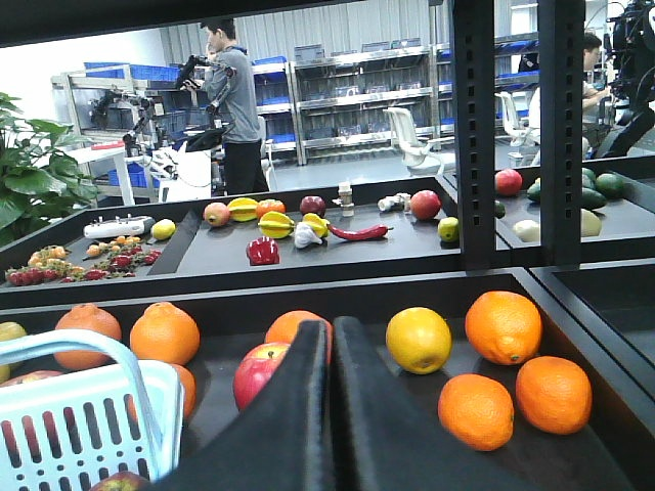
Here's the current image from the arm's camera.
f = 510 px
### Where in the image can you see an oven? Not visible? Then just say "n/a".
n/a

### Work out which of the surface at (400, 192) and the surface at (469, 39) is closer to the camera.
surface at (469, 39)

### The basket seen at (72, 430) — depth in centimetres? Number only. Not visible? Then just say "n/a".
47.1

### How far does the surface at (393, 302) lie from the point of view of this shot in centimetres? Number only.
81.8

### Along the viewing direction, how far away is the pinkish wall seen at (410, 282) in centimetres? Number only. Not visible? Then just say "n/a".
n/a

